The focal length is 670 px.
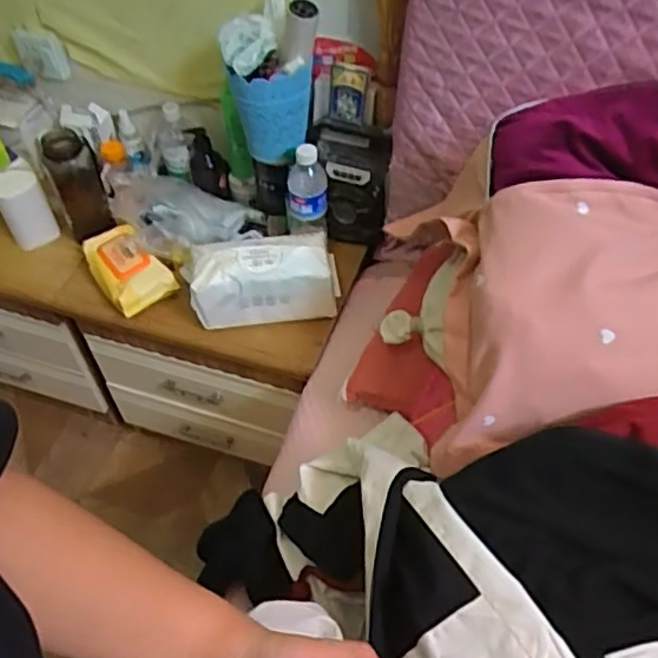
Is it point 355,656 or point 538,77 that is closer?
point 355,656

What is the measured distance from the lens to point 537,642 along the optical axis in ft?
1.81

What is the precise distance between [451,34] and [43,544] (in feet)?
2.61

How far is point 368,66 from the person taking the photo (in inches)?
40.70

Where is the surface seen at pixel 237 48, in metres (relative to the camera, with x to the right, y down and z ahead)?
(-0.134, -0.409, 0.981)

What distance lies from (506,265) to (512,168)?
0.11m

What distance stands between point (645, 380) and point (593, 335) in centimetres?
6.9

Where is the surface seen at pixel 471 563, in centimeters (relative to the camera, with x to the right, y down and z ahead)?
(12.5, 20.6, 59.0)

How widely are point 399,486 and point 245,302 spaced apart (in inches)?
17.88

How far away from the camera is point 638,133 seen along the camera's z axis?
69.4 cm

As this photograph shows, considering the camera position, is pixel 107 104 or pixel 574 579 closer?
pixel 574 579

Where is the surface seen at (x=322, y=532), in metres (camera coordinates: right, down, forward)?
(-0.007, 0.227, 0.750)

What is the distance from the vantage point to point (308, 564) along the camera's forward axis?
0.76 metres

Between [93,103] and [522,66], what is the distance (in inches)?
31.58

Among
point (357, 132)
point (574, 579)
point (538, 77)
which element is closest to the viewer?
point (574, 579)

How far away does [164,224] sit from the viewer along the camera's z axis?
3.881 feet

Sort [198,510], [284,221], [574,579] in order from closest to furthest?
1. [574,579]
2. [284,221]
3. [198,510]

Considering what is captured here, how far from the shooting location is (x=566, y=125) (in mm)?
718

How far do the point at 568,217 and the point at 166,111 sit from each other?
784 millimetres

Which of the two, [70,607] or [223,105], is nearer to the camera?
[70,607]

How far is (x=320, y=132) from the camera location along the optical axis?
108.9cm

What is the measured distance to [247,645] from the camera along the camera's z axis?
1.372ft

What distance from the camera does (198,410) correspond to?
1276mm
